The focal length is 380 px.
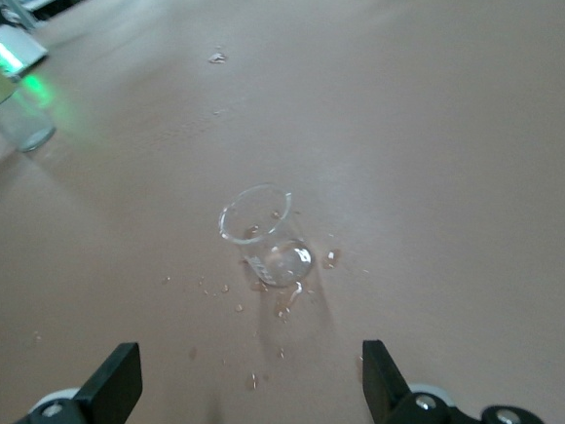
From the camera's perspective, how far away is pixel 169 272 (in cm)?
32.2

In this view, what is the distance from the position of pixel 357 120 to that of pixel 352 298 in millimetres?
189

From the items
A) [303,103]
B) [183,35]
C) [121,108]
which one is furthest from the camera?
[183,35]

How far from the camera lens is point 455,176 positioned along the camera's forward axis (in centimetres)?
27.8

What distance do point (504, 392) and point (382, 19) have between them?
1.465ft

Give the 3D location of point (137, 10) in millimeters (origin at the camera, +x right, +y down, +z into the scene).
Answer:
(-415, -579, 1061)

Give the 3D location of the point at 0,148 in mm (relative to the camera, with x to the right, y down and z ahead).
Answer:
(-531, -119, 695)

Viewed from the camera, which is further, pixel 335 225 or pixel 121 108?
pixel 121 108

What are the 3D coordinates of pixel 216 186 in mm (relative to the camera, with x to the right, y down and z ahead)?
(-65, -25, 375)

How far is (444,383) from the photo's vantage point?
19.7 cm

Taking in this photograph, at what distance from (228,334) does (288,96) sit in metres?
0.286

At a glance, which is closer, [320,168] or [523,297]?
[523,297]

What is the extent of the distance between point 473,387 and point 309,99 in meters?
0.319

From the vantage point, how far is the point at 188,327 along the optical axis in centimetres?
27.7

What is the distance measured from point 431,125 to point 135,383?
292mm

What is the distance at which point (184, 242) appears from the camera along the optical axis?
0.339 metres

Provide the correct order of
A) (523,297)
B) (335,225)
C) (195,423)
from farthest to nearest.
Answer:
1. (335,225)
2. (195,423)
3. (523,297)

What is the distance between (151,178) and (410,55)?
0.318m

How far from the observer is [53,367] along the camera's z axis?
0.299 m

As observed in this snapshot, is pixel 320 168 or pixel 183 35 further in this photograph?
pixel 183 35

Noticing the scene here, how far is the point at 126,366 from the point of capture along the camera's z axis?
13.4 centimetres

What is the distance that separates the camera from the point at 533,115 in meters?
0.290

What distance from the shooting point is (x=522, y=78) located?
0.319 meters
